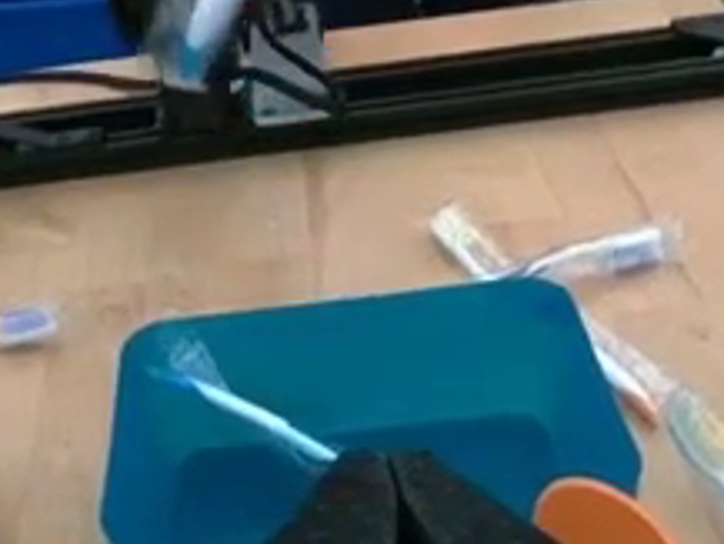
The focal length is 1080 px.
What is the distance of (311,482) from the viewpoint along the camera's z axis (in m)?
0.441

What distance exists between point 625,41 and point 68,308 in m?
0.414

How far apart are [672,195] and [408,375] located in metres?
0.237

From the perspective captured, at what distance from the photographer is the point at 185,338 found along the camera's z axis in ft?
1.475

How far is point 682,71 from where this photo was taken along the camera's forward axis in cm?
71.4

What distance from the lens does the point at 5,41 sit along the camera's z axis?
2.234m

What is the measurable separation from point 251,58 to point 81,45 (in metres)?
1.635

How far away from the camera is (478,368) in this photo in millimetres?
466

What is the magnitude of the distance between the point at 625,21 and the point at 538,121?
156mm

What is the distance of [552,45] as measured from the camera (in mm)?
759

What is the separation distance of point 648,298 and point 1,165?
40.9 cm

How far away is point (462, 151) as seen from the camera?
0.685 meters

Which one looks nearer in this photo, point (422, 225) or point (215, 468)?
point (215, 468)

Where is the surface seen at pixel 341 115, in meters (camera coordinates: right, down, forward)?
(-0.014, -0.100, 0.703)

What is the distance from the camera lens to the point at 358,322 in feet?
1.497

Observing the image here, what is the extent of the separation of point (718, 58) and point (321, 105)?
25.8 cm

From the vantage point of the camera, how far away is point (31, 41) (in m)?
2.239

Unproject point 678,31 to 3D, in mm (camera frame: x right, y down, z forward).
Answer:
(211, -161, 753)

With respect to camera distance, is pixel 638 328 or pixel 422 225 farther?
pixel 422 225

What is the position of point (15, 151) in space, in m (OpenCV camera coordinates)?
(-0.225, -0.078, 0.688)

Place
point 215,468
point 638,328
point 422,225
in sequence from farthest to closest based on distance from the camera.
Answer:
point 422,225
point 638,328
point 215,468

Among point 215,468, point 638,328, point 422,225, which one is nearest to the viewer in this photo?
point 215,468
